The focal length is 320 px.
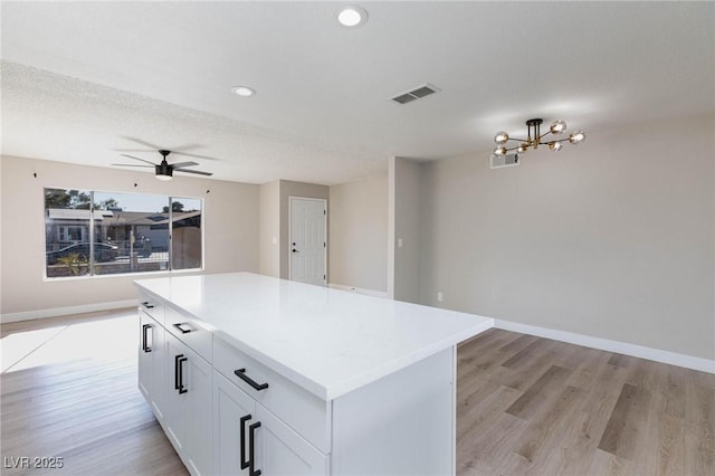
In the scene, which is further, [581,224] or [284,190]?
[284,190]

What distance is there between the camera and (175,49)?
6.45 feet

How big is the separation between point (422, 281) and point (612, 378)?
8.64ft

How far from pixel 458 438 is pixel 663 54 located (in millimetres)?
2758

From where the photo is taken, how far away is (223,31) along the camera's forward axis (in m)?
1.80

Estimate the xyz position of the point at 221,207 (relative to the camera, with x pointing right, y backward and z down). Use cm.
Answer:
(-285, -668, -65)

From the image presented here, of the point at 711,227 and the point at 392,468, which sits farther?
the point at 711,227

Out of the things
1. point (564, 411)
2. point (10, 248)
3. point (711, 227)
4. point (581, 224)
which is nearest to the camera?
point (564, 411)

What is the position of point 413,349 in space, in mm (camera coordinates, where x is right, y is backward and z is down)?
(185, -1043, 365)

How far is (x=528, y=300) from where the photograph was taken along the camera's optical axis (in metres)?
4.07

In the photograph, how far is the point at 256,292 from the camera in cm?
202

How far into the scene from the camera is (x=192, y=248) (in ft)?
21.2

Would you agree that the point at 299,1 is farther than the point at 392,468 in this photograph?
Yes

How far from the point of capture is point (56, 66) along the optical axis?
2.15m

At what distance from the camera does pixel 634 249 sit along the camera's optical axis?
11.1 ft

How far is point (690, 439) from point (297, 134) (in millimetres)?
4111

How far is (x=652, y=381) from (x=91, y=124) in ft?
19.4

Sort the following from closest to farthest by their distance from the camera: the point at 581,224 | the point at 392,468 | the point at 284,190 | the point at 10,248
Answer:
the point at 392,468, the point at 581,224, the point at 10,248, the point at 284,190

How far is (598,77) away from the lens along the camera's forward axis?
2.31 metres

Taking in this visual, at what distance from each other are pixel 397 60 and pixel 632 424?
9.63ft

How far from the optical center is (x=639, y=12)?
5.39 ft

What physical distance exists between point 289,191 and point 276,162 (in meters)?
1.66

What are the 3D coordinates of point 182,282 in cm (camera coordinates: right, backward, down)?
(-130, -237, 33)
